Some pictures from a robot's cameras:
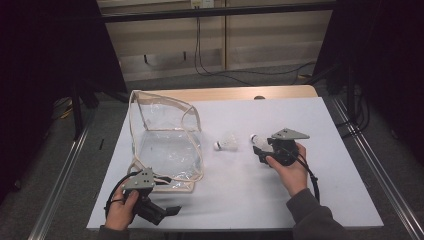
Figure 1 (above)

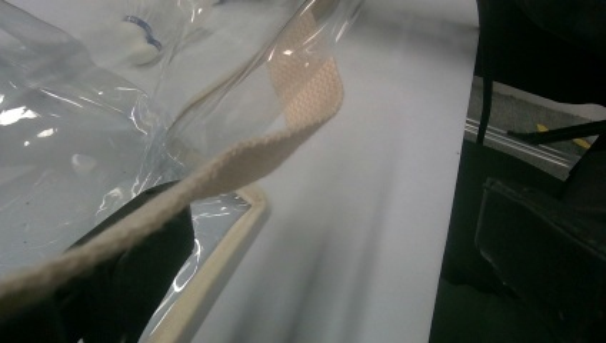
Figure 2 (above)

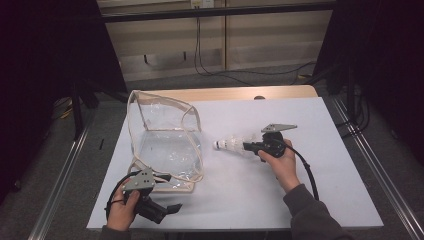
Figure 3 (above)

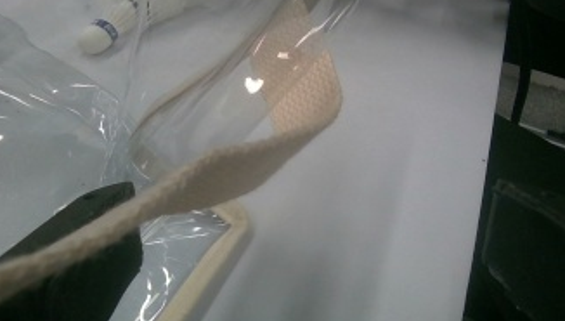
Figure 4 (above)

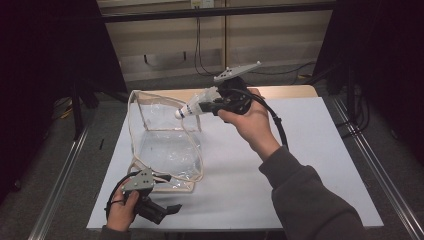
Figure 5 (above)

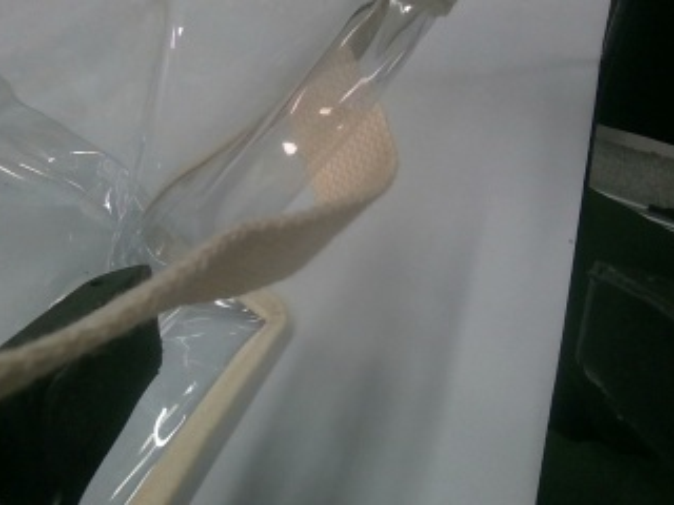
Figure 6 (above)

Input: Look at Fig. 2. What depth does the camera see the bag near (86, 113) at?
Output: Close to 211 mm.
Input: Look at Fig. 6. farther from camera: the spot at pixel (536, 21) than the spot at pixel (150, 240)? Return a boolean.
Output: true
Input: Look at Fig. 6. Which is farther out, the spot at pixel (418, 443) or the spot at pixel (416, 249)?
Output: The spot at pixel (416, 249) is the more distant one.
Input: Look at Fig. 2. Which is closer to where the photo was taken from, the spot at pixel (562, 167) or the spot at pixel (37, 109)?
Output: That's the spot at pixel (37, 109).
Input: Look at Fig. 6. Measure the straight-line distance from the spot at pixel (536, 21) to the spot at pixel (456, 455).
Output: Straight line: 395 mm.
